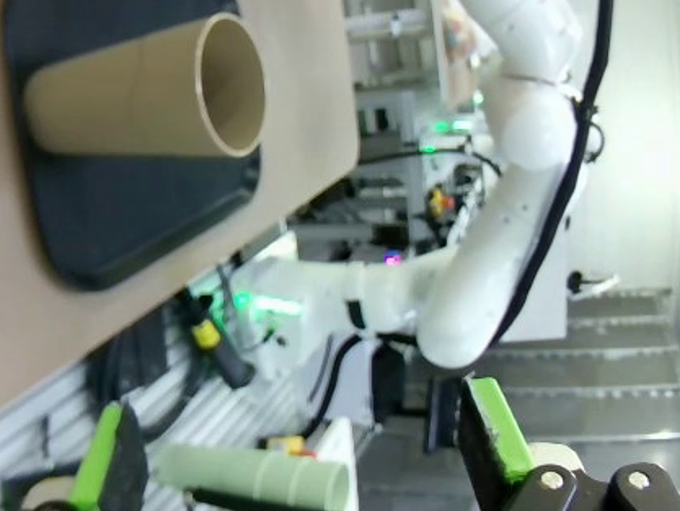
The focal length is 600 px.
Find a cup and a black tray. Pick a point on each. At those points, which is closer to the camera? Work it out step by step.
Cup: pixel (175, 92), depth ≈ 32.4 cm
Black tray: pixel (113, 214), depth ≈ 48.7 cm
Depths: 32.4 < 48.7
Closer: cup
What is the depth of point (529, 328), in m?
2.175
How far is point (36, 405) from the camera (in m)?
0.582
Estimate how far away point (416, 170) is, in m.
2.180
